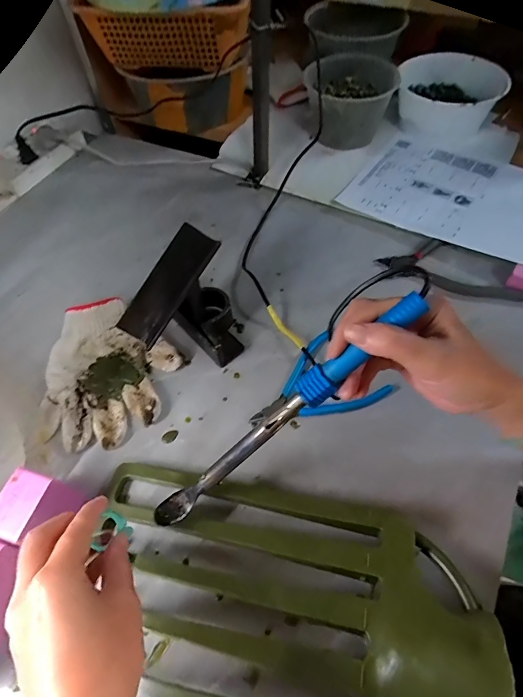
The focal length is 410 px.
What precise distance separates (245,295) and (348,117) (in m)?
0.362

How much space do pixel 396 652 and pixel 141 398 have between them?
316mm

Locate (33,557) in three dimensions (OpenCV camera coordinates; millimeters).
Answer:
(-148, 136, 264)

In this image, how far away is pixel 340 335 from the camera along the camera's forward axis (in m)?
0.285

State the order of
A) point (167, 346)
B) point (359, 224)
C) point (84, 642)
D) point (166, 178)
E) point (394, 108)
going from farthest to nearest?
point (394, 108) → point (166, 178) → point (359, 224) → point (167, 346) → point (84, 642)

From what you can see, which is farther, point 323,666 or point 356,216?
point 356,216

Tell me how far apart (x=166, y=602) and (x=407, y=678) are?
194mm

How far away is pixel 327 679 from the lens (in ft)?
0.915

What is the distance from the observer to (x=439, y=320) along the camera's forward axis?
0.282 meters

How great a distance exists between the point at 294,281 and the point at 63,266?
0.348 metres

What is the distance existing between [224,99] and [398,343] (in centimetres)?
67.8

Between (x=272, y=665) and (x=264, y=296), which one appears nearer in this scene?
(x=272, y=665)

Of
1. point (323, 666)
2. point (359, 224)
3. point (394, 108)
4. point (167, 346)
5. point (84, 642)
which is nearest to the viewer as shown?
point (84, 642)

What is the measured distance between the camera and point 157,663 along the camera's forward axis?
0.327m

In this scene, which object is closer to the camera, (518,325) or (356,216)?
(518,325)

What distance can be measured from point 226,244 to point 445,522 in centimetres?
44.4

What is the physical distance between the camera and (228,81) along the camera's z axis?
0.718m

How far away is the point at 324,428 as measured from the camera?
421mm

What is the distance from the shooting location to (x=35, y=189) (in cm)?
71.2

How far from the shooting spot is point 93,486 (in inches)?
15.66

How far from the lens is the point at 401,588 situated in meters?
0.304

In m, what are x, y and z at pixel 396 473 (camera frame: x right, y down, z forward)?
(0.133, 0.123, 0.400)

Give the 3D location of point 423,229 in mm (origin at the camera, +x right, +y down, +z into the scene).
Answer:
(227, -167, 569)
